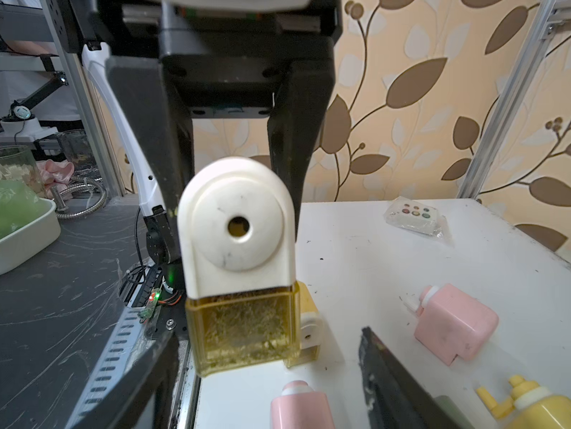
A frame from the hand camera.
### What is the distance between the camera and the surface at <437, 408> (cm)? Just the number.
7.1

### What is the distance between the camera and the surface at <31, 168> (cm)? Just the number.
53.2

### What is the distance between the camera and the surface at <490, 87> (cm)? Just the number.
64.0

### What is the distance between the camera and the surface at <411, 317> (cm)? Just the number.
39.1

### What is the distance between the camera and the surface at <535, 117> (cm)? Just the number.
60.0

